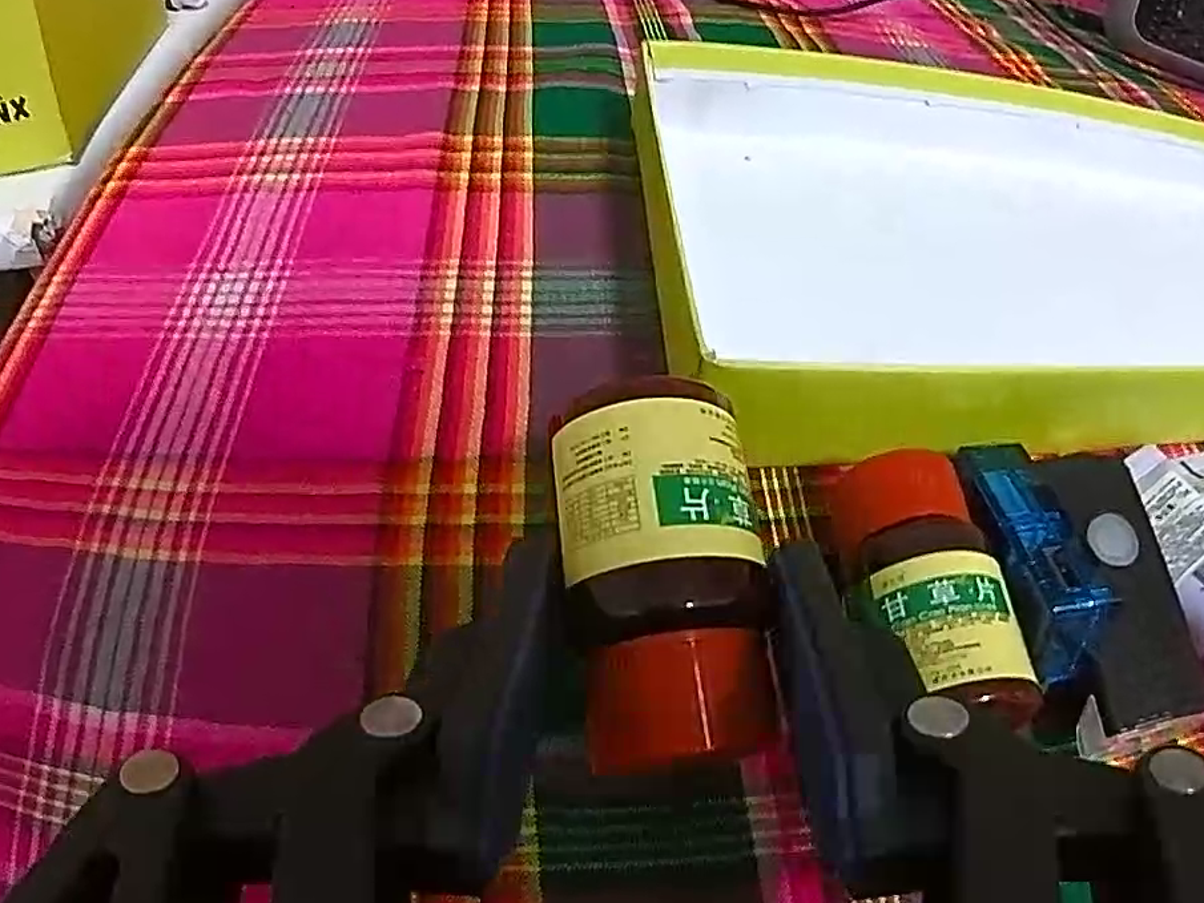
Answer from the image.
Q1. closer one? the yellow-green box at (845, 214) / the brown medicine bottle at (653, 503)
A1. brown medicine bottle

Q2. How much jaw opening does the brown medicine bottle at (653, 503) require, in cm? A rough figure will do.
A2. 3

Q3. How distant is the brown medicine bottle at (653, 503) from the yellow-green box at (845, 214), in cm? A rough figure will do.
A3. 17

